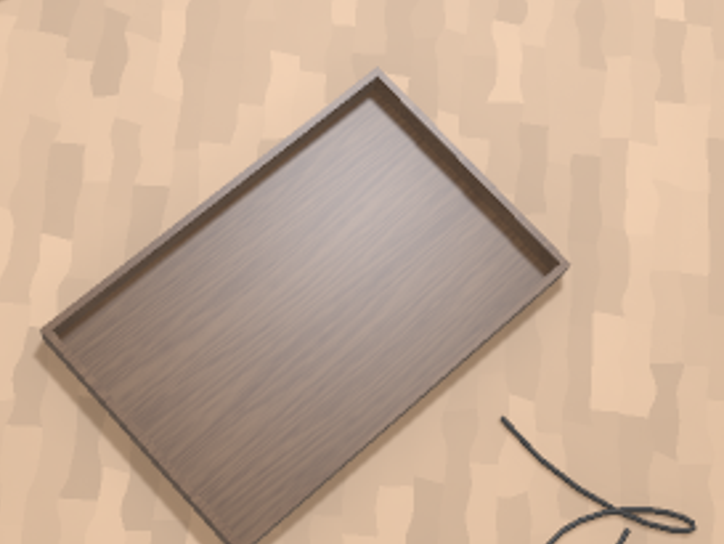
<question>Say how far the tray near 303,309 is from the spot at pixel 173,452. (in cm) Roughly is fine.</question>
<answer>Somewhere around 13cm.</answer>
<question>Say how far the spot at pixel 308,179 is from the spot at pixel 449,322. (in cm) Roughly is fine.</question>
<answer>Somewhere around 14cm.</answer>
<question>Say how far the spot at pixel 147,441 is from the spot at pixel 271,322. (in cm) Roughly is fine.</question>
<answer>Somewhere around 12cm.</answer>
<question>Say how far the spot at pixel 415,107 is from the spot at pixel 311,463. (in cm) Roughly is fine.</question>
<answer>Somewhere around 26cm.</answer>
